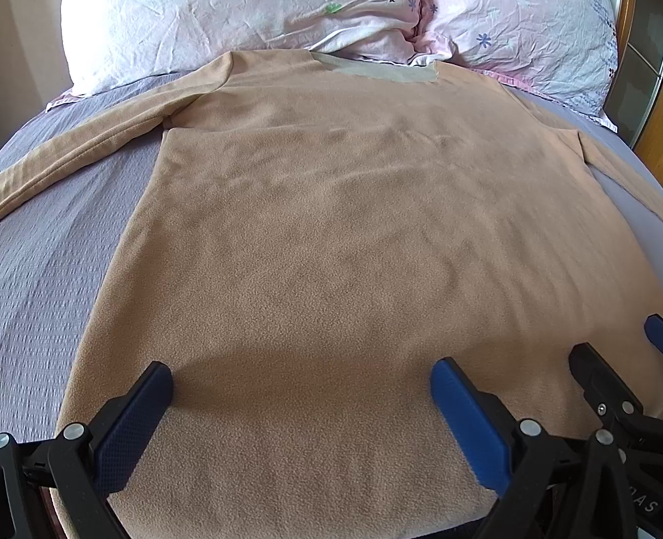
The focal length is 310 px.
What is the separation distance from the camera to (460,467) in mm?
93

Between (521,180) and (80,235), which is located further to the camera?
(521,180)

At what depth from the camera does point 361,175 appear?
0.182 m

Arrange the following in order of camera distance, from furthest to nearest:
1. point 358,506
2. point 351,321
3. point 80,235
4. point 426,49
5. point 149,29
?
point 426,49 > point 149,29 > point 80,235 > point 351,321 > point 358,506

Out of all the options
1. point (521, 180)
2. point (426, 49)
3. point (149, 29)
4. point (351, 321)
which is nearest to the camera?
point (351, 321)

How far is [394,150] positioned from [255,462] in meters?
0.202

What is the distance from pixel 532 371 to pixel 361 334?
84 millimetres

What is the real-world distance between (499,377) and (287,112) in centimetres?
23.4

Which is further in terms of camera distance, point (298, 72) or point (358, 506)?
point (298, 72)

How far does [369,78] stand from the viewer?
0.303m

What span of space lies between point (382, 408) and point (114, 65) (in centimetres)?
48.1

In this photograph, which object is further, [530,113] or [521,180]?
[530,113]

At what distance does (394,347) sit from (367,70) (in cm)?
34.5

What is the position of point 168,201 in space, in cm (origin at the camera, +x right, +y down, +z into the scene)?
(-9.1, -3.9, 15.7)

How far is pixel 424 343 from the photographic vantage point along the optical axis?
0.123m

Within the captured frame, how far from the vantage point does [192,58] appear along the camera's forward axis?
0.988 feet

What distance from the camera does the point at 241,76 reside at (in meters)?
0.276

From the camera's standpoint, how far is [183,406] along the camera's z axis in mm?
99

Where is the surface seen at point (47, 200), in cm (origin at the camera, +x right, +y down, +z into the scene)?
(-22.9, -5.9, 17.0)

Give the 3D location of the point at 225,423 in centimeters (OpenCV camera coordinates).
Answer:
(-3.7, 5.6, 9.8)

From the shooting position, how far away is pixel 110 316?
11.1 centimetres

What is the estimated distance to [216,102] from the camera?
0.225m

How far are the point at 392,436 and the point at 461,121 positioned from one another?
26.8cm
